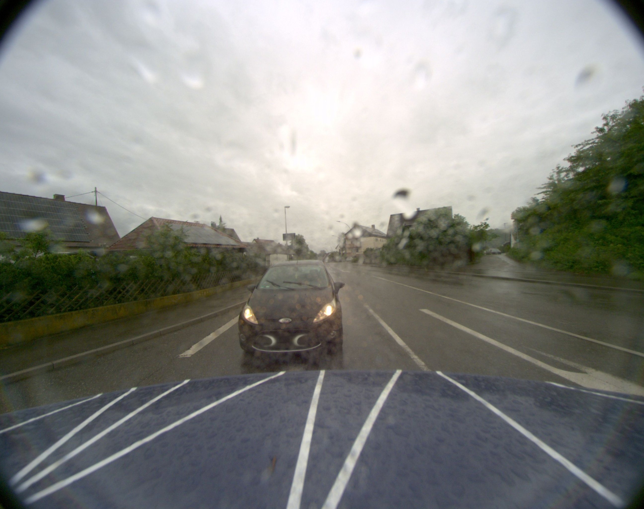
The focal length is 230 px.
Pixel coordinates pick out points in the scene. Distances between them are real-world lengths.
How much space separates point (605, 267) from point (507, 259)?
13.9 meters

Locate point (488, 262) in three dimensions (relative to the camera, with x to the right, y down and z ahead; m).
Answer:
(15.20, 0.51, 20.77)

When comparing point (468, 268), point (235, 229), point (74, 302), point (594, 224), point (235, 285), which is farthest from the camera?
point (235, 229)

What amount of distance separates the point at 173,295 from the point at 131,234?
47.8ft

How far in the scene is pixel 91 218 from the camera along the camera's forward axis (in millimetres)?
23713

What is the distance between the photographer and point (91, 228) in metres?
23.0

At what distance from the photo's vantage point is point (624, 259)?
32.1 ft

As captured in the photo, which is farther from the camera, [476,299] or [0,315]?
[476,299]

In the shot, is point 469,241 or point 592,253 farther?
point 469,241

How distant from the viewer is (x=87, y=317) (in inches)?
213

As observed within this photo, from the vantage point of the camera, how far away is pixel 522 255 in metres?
17.9

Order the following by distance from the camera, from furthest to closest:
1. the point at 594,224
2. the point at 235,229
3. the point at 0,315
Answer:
the point at 235,229 → the point at 594,224 → the point at 0,315

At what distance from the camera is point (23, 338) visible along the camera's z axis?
178 inches

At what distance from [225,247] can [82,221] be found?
55.8 feet

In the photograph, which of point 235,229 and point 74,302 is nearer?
point 74,302

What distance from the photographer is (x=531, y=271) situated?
1400cm

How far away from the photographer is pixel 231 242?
20.0 m

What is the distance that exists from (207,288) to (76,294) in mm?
3743

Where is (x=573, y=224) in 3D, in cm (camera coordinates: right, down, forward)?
(1692, -219, 1527)

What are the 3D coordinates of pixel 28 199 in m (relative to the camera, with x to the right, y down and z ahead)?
(-26.77, -5.22, 20.54)

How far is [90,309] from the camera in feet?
19.1

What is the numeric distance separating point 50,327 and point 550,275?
69.2 feet

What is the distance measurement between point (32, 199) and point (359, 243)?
61.1 metres
